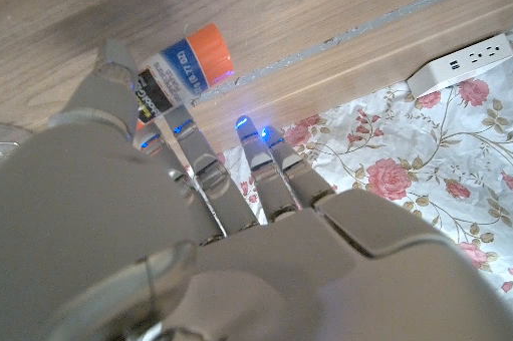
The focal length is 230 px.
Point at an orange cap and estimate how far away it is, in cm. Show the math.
Location: (219, 64)
Edge pixels: (198, 60), (226, 47)
Apparent size = sqrt((226 - 198)^2 + (60 - 47)^2) = 31 px
Real size ≈ 1.6 cm
Depth = focal length * real size / apparent size = 230 * 1.6 / 31 = 11.9 cm
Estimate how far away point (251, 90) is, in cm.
30.1
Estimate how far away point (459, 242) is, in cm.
40.5
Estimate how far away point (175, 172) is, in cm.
12.4
